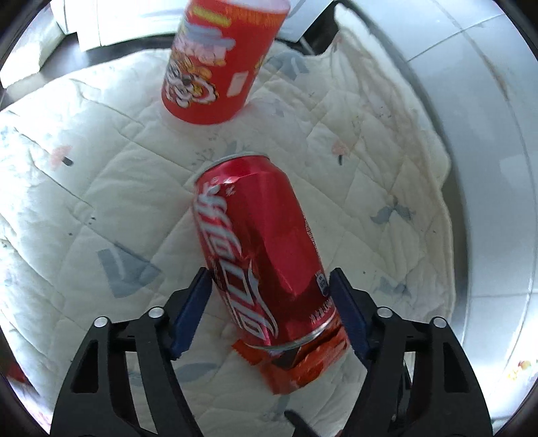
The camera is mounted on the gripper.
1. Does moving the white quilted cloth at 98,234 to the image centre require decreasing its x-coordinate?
no
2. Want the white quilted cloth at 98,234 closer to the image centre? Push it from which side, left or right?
left
